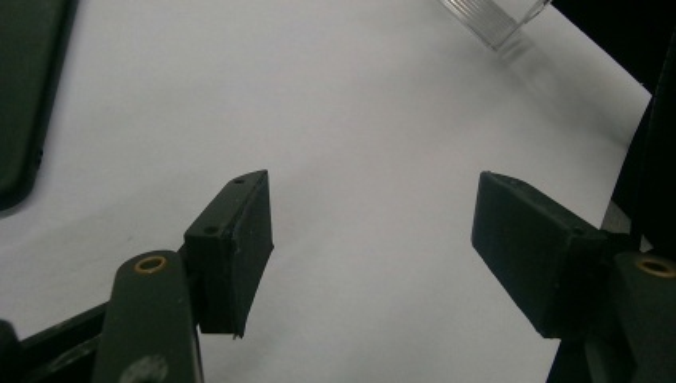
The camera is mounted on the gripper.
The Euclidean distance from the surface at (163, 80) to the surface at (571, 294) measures 19.6 cm.
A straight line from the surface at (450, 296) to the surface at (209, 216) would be 15.1 cm long.
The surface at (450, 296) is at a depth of 18.8 cm.
